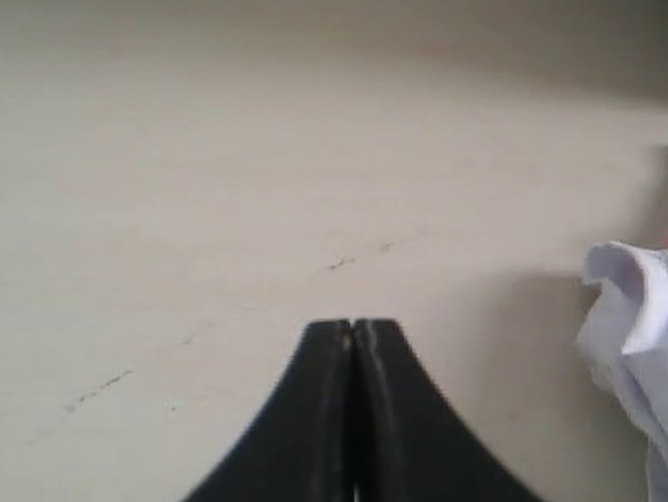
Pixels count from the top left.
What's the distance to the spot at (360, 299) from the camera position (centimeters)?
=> about 36.9 cm
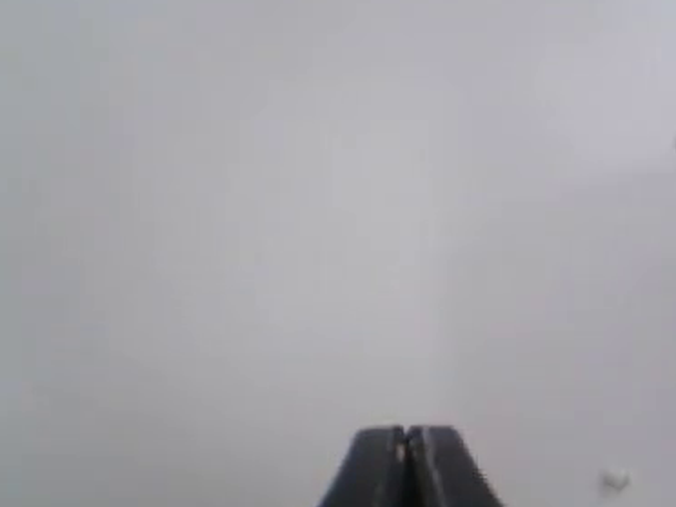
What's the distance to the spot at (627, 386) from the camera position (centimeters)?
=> about 67.0 cm
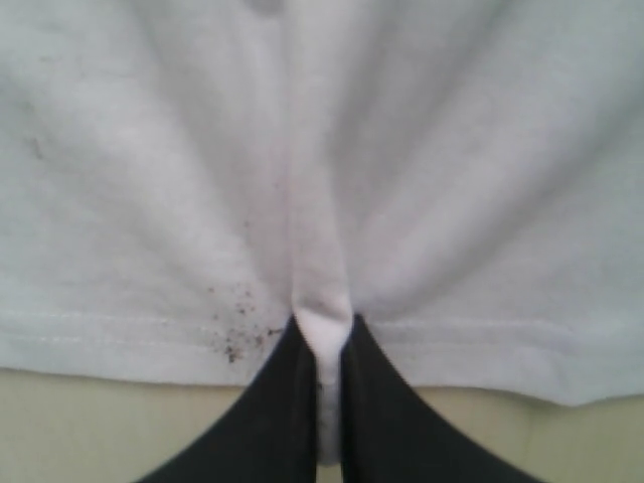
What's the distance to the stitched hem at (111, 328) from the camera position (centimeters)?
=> about 12.5 cm
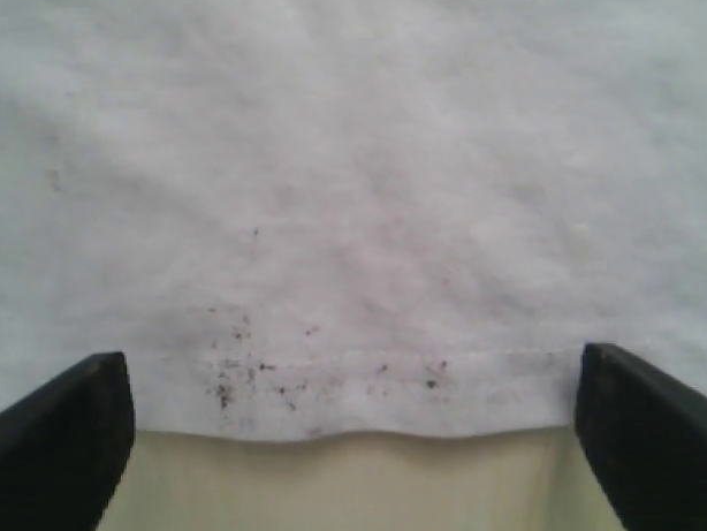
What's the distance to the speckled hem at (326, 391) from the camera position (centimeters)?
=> about 13.5 cm
